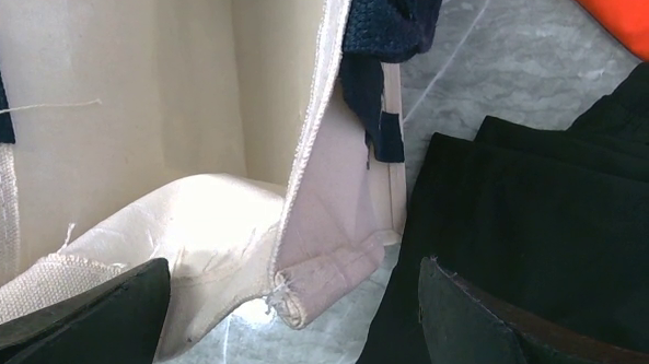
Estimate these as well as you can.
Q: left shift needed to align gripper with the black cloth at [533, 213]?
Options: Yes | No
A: No
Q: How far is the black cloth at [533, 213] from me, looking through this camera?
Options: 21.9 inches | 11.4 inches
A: 11.4 inches
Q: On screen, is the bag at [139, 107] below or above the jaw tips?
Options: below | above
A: above
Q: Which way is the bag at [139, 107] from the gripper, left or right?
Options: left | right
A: left
